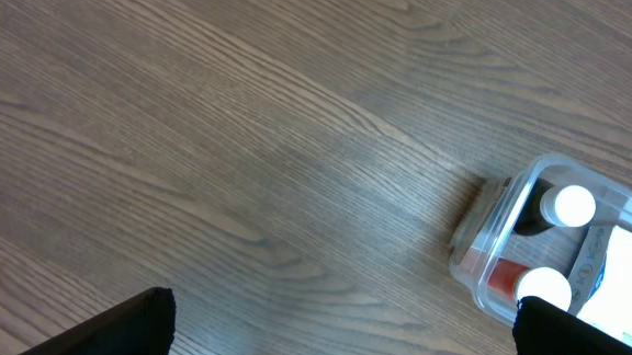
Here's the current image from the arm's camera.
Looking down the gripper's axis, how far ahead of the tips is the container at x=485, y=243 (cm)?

Along the gripper's pointing direction, the container at x=485, y=243 lies ahead of the fingertips by 16.2 cm.

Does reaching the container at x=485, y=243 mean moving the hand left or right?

The lateral correction needed for the container at x=485, y=243 is to the right.

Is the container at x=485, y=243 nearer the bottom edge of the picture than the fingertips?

No.

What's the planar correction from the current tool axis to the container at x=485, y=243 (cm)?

The alignment correction needed for the container at x=485, y=243 in the tool frame is 11.3 cm to the right and 9.6 cm down.

